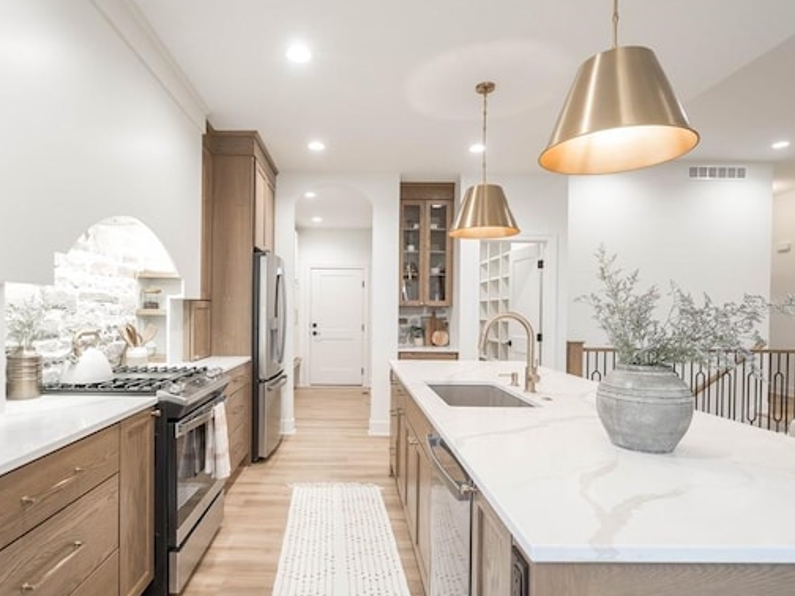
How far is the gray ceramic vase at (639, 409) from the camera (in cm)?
116.0
